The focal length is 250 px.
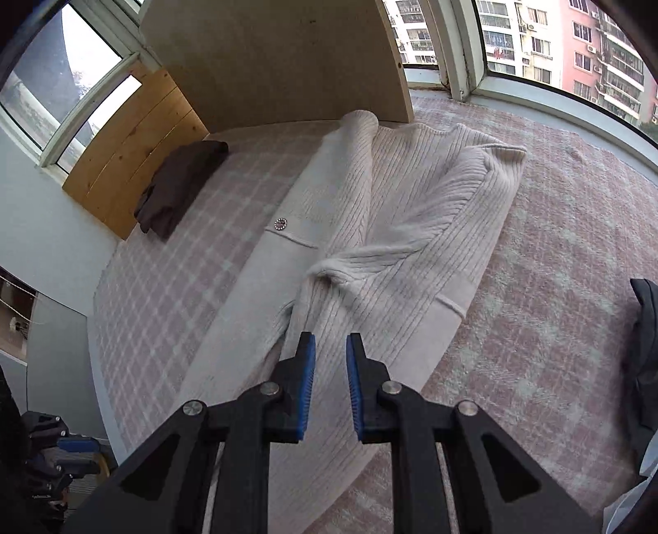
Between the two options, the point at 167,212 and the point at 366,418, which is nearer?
the point at 366,418

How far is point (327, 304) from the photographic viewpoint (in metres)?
0.17

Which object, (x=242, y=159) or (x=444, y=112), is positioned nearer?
(x=444, y=112)

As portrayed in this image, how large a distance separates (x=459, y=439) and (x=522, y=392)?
126 millimetres

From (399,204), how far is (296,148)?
204mm

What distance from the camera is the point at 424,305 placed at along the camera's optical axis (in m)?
0.15

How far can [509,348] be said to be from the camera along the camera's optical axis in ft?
0.47

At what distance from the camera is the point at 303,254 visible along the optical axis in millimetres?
212

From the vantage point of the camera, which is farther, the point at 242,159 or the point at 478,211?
the point at 242,159

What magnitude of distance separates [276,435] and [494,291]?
0.581 feet

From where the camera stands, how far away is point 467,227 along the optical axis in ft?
0.54

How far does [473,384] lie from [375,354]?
3.05 inches

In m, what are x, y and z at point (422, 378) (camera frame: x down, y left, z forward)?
(0.064, -0.057, 0.141)

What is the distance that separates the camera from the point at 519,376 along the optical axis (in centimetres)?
13.3

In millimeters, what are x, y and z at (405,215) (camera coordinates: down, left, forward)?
(-50, -65, 206)

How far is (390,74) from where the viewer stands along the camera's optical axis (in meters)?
0.21

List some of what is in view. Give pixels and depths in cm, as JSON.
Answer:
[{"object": "small round button", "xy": [280, 224], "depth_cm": 23.4}]

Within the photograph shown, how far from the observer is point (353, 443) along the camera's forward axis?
5.50 inches
